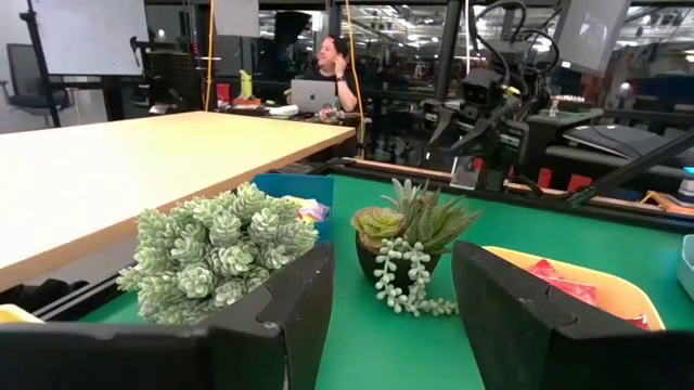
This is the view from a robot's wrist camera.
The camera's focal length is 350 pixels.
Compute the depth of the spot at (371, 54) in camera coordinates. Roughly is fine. 3.33 metres.
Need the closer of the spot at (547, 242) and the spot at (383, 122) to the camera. The spot at (547, 242).
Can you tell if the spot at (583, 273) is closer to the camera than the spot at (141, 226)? No.
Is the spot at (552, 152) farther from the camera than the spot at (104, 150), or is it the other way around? The spot at (552, 152).
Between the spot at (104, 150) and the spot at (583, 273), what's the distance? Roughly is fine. 0.99 metres.
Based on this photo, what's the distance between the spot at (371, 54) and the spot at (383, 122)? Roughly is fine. 0.65 metres.
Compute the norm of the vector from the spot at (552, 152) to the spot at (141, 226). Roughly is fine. 1.06 metres.
